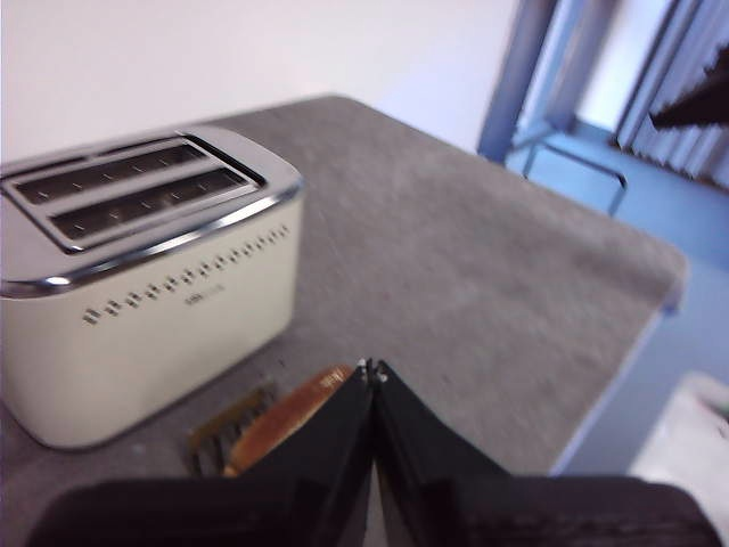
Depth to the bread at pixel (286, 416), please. Roughly 28.9 centimeters
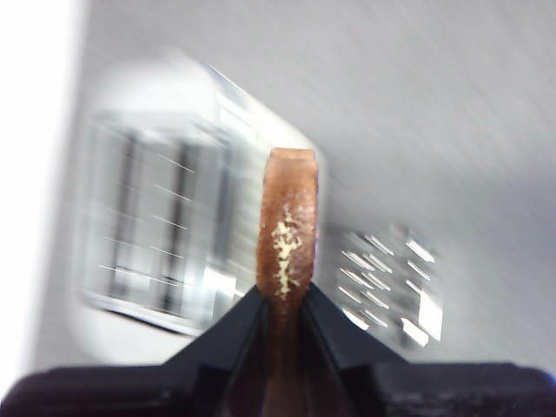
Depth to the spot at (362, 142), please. Roughly 42.6 centimeters
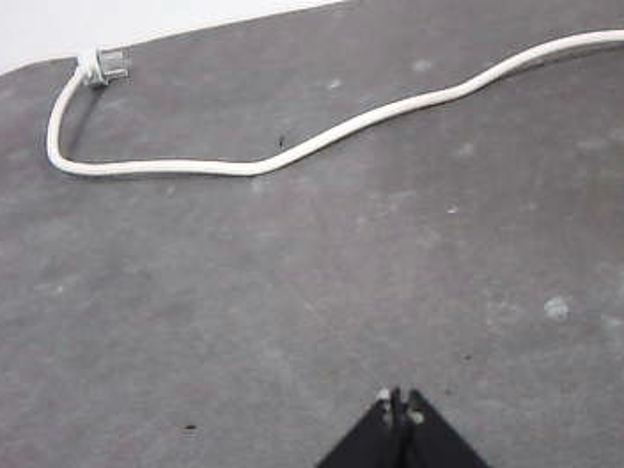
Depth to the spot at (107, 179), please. Roughly 53.5 centimeters
